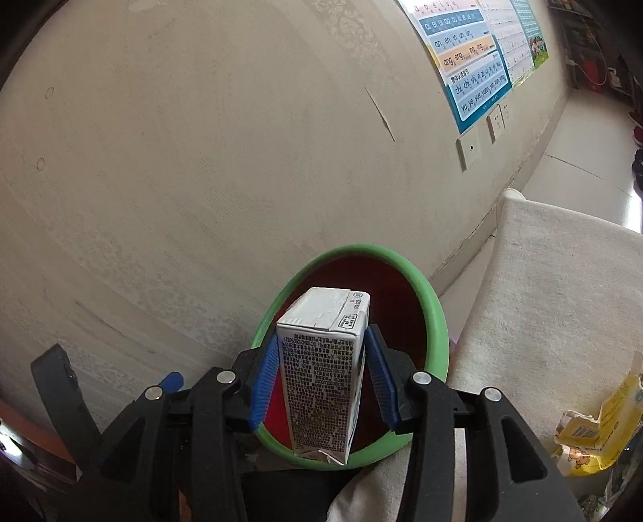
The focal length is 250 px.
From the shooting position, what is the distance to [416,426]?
0.060 m

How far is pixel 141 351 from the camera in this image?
0.359m

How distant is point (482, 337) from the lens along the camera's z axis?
0.586ft

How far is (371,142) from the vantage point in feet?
1.213

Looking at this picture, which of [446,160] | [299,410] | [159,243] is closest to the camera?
[299,410]

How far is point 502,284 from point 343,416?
0.634ft

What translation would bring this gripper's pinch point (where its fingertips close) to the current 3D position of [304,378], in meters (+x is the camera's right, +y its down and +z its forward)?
(-0.009, 0.013, -0.023)

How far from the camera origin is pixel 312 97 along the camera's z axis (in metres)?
0.294

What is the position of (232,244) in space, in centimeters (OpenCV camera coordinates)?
(-13.4, -3.8, 35.5)

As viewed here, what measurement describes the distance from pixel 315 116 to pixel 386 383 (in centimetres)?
35.4

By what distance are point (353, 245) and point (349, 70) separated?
0.282 m

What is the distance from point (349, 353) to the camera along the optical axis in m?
0.099

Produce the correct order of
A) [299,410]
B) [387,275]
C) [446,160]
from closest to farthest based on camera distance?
[299,410], [387,275], [446,160]

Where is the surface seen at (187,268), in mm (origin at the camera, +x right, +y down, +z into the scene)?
(-205, -3, 338)

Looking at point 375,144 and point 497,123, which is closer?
point 375,144

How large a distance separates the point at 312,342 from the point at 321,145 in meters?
0.322

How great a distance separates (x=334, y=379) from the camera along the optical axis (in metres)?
0.102

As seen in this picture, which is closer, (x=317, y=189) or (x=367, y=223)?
(x=317, y=189)

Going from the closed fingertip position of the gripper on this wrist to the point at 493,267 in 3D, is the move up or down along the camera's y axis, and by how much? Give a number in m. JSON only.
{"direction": "up", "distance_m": 0.040}

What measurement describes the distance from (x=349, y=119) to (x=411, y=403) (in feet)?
1.265

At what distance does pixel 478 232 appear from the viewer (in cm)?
63.9

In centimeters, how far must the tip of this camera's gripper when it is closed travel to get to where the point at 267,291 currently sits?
30.9

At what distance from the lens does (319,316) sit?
112 mm

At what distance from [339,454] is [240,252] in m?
0.317

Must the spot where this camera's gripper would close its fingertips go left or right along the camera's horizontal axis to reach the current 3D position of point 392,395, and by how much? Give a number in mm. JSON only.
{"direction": "right", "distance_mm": 21}

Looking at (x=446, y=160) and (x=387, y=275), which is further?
(x=446, y=160)

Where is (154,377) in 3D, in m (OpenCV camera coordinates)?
(-0.352, 0.226, 0.398)
